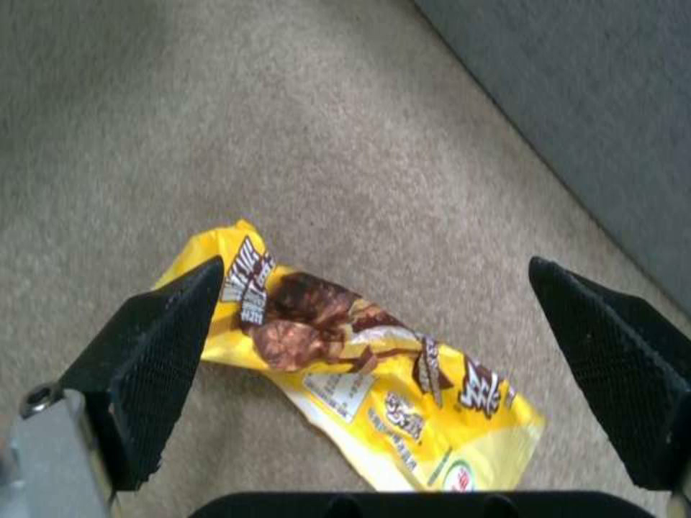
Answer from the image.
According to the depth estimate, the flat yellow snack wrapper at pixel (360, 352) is 18 cm from the camera.
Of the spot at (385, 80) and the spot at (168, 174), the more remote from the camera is the spot at (385, 80).
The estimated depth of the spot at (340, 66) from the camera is 30 cm.
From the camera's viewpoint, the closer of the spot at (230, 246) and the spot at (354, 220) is the spot at (230, 246).
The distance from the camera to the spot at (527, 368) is 26 cm.
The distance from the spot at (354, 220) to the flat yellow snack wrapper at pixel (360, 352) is 10 cm.
